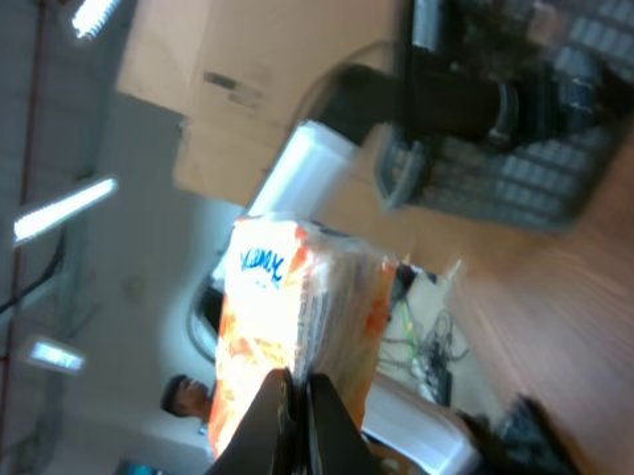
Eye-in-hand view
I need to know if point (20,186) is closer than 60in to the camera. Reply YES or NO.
NO
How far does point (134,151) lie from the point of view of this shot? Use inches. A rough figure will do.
157in
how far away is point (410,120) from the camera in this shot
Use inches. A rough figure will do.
15in
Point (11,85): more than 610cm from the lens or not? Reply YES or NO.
NO
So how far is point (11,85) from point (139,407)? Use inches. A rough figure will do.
135in
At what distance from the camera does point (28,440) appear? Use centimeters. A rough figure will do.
459cm
